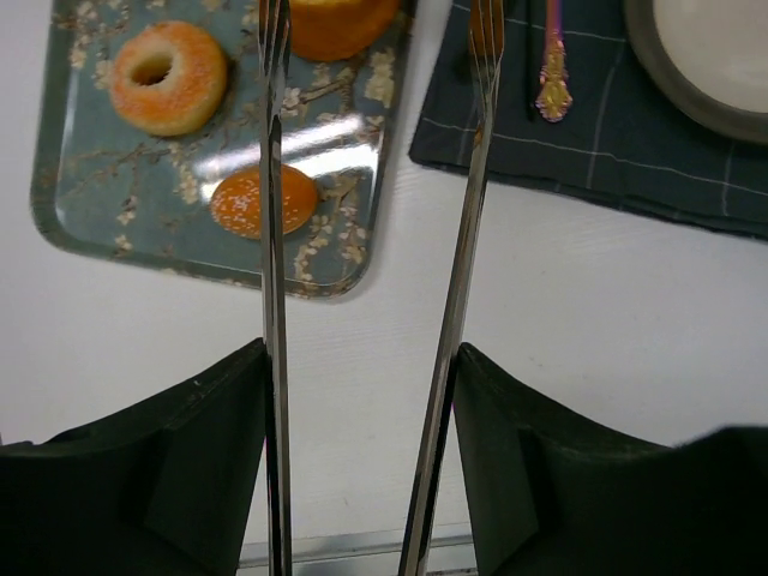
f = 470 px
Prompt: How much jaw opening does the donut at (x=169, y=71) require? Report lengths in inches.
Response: 3 in wide.

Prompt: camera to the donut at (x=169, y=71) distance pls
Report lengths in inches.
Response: Maybe 14 in.

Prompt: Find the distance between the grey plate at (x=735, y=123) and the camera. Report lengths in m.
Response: Close to 0.32 m.

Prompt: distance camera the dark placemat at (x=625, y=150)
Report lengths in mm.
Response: Maybe 347 mm.

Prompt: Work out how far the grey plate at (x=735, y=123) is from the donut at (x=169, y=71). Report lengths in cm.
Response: I get 42 cm.

